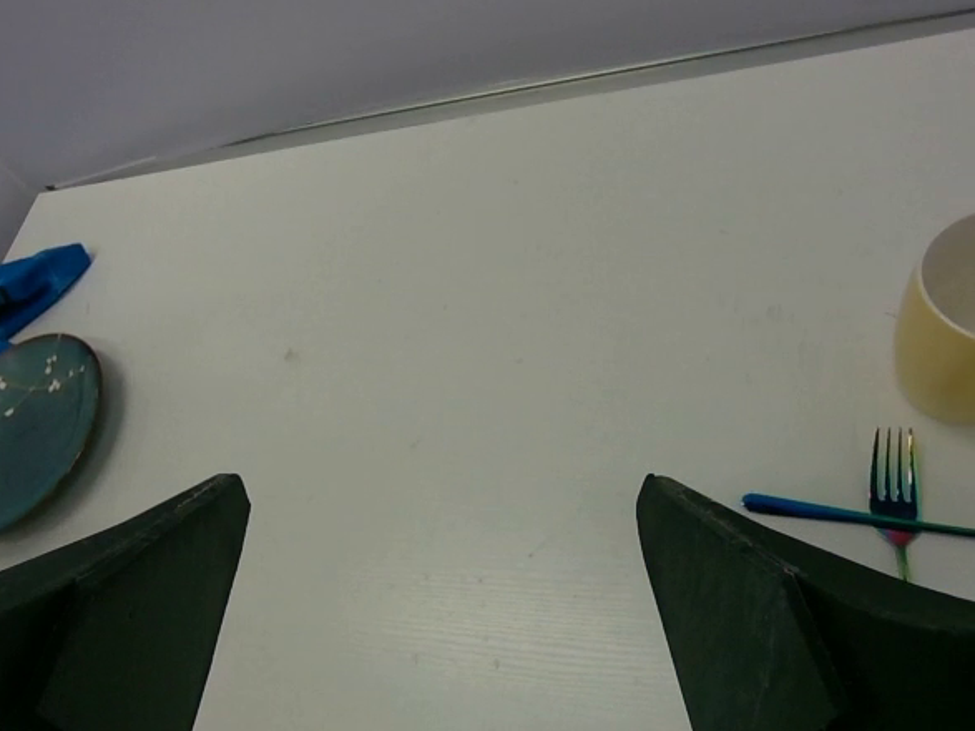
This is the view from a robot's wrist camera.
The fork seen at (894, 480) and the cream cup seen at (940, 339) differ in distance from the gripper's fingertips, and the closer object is the cream cup.
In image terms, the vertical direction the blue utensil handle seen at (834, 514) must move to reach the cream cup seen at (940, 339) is up.
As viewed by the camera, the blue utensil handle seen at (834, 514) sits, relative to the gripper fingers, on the right.
